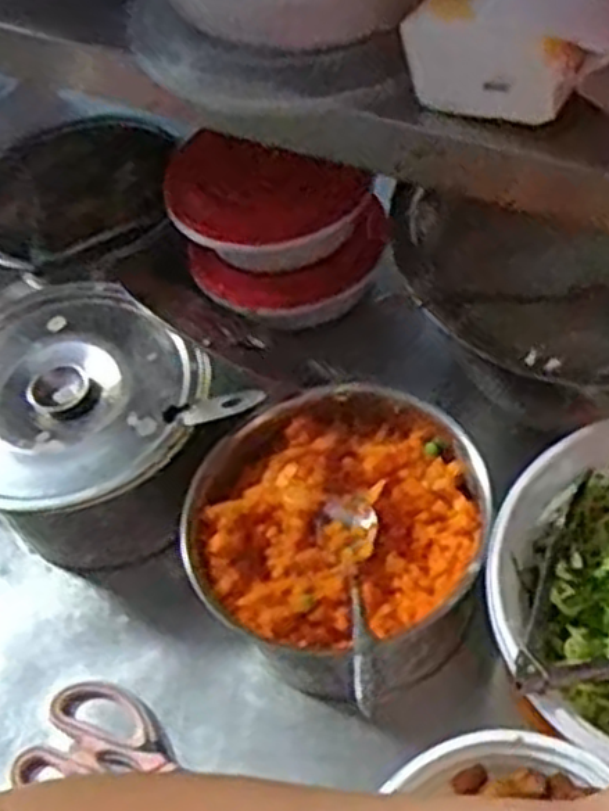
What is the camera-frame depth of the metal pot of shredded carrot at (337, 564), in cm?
67.9
